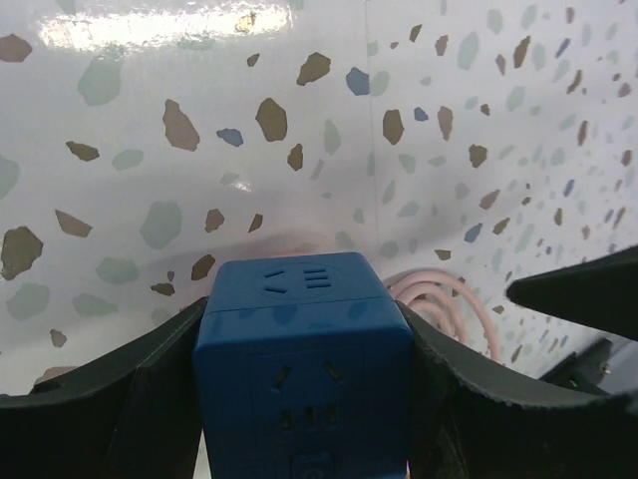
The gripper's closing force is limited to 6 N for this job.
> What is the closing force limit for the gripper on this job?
6 N
> What's the camera depth reading for the blue cube adapter at (303, 339)?
9.8 centimetres
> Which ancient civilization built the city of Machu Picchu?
The Inca
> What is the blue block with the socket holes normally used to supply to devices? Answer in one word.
Electricity
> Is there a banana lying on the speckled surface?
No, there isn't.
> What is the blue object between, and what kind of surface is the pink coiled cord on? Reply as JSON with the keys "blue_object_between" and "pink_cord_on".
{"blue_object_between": "black gripper fingers", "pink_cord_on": "speckled white surface"}
